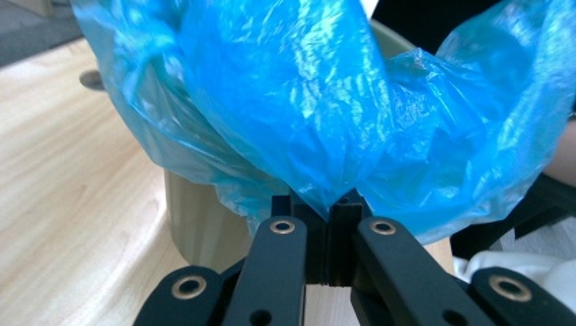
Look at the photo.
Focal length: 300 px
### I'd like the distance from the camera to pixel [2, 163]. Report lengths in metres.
0.270 metres

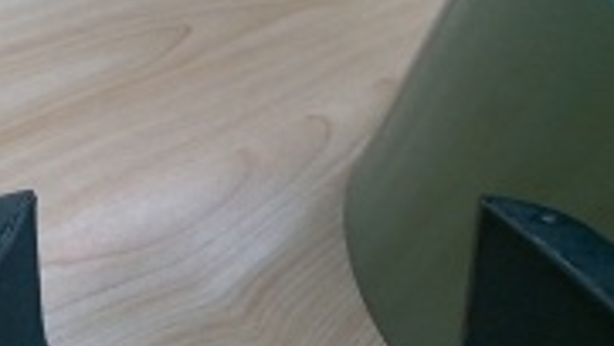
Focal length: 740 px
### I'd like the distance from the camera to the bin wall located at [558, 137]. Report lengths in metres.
0.172 metres

